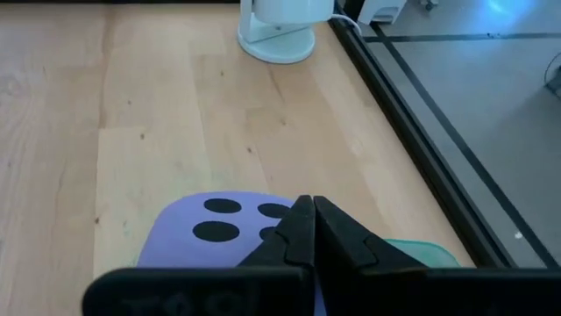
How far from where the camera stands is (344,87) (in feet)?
1.025

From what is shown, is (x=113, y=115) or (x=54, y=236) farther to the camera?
(x=113, y=115)

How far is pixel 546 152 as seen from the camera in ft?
4.169

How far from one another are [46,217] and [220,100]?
0.551 feet

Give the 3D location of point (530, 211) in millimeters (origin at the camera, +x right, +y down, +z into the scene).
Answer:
(1001, 203, 1126)

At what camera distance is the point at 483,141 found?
1.259 metres

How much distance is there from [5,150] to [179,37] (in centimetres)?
18.4

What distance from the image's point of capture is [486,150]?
1.243m

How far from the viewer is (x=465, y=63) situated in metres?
1.431

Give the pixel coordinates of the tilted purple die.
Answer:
(219, 233)

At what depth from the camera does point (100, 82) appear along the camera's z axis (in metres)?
0.264

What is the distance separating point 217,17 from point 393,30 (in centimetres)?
144.5

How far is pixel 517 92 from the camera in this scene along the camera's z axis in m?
1.389

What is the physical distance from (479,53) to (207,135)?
1.721 m

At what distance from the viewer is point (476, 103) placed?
4.388 ft

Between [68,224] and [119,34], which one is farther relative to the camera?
[119,34]

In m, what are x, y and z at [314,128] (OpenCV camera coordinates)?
(0.032, -0.032, 0.282)

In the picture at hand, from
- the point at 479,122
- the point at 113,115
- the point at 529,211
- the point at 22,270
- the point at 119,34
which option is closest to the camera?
the point at 22,270
